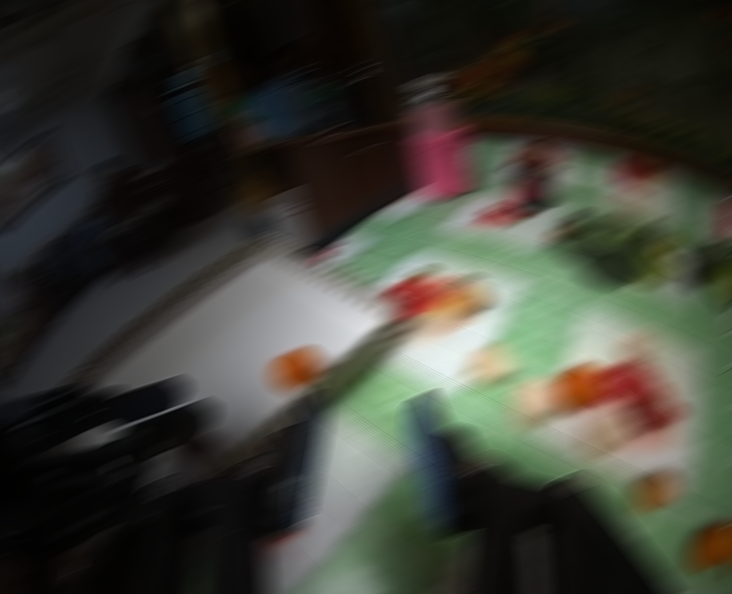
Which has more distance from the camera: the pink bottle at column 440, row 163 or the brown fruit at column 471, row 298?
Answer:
The pink bottle
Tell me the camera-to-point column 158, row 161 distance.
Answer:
3.240 m
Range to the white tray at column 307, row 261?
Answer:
0.314 m
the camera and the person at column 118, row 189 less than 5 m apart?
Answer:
Yes
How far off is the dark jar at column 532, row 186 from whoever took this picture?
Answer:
0.361 m
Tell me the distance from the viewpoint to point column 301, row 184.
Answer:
1.625 m
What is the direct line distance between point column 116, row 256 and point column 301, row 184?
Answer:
2.795 m
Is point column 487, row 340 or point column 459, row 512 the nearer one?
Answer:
Point column 459, row 512
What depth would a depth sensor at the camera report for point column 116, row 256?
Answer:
2.834 m
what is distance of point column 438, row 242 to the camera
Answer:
0.363 m
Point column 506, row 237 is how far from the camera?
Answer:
0.345 m
